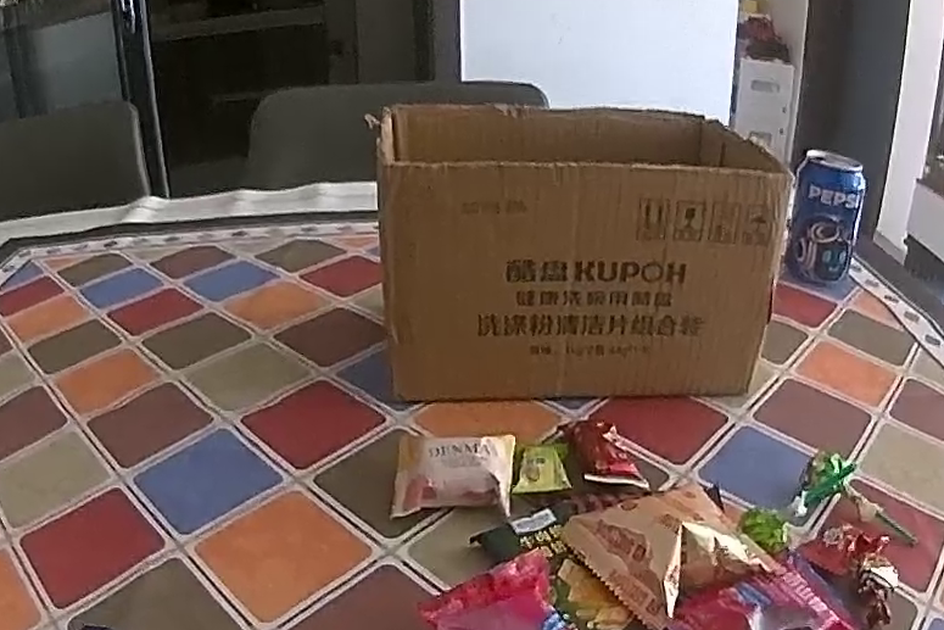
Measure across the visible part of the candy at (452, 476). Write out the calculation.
Actual size ~ 5.8 cm
Opposite edges: (396, 476), (512, 478)
Size in pixels = sqrt((512 - 396)**2 + (478 - 476)**2) = 116 px
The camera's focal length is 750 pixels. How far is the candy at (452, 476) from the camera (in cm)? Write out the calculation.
Distance = focal length * actual size / size in pixels = 750 * 5.8 / 116 = 37.5 cm
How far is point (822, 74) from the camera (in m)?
3.052
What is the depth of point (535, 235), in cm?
39.1
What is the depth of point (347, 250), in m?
0.671
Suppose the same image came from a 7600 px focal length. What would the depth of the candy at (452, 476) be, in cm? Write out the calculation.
Distance = focal length * actual size / size in pixels = 7600 * 5.8 / 116 = 380.0 cm
